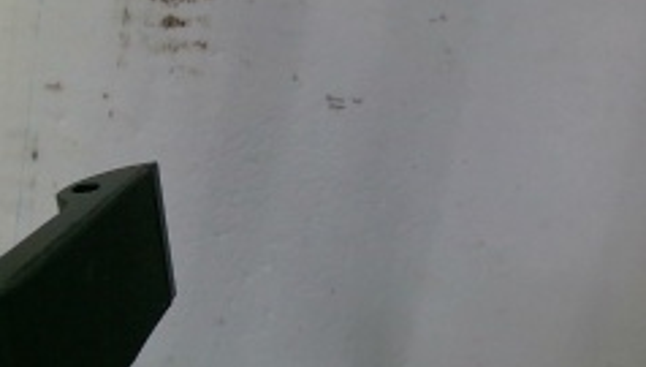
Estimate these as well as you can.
| estimated depth of the point at (210, 82) | 265 mm |
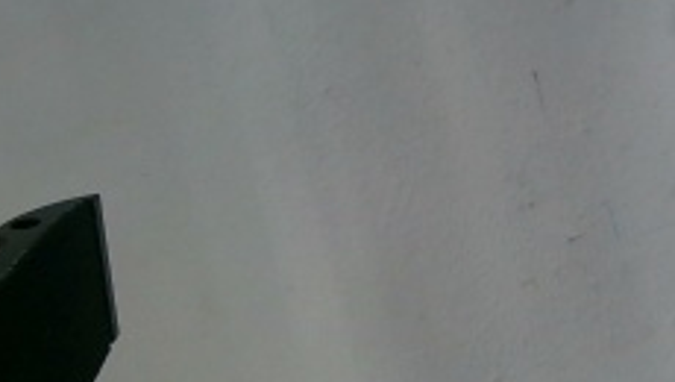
| estimated depth of the point at (553, 183) | 219 mm |
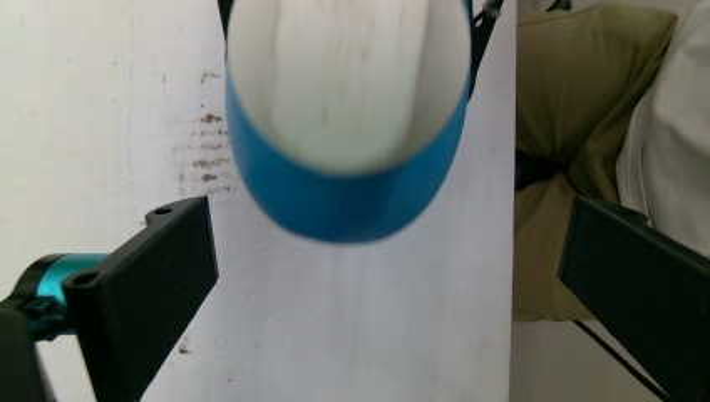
| estimated depth of the point at (317, 315) | 277 mm |
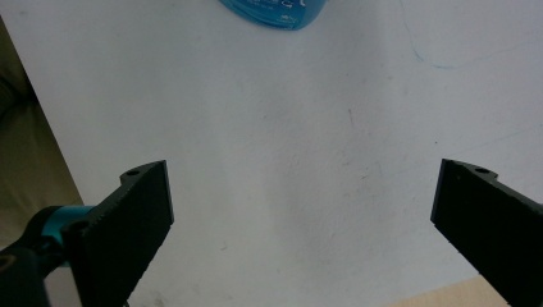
| estimated depth of the point at (123, 170) | 228 mm |
